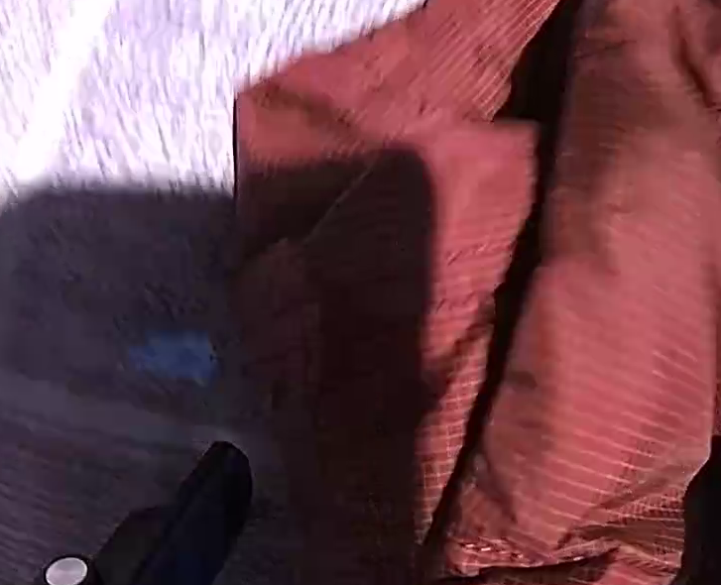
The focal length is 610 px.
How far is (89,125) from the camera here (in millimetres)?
146

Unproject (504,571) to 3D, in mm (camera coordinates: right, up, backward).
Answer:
(22, -47, -92)

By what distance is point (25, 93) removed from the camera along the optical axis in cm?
14.2

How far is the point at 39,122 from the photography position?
143mm

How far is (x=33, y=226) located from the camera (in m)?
0.14

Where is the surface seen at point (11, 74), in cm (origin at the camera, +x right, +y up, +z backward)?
(-9.9, 5.7, -14.1)

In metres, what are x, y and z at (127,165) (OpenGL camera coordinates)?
(-0.061, 0.032, -0.147)

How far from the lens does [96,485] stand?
0.469 ft

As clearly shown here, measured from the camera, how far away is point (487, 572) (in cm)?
9.3

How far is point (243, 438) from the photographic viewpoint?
148 millimetres

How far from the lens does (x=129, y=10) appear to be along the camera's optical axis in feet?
0.48

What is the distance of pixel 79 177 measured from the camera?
0.477ft

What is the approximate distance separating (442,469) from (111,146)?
11.4cm

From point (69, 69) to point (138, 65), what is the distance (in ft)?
0.07
